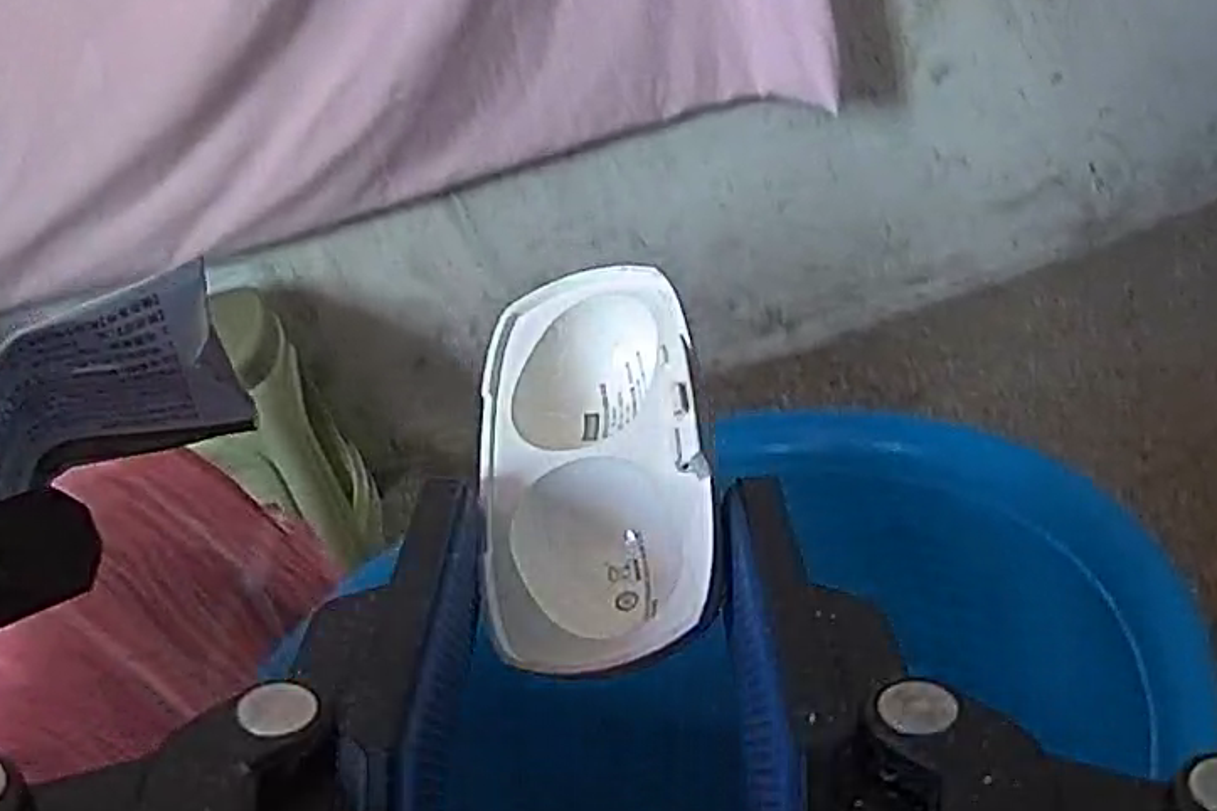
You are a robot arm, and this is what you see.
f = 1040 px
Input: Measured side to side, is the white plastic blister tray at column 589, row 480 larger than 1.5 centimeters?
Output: yes
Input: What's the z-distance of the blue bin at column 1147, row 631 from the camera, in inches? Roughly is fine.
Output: 8 inches
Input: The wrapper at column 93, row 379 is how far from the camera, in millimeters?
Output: 167 millimeters
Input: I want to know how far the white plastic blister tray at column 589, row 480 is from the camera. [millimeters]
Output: 119 millimeters
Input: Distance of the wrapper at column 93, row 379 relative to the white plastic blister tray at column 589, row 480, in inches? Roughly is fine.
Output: 4 inches
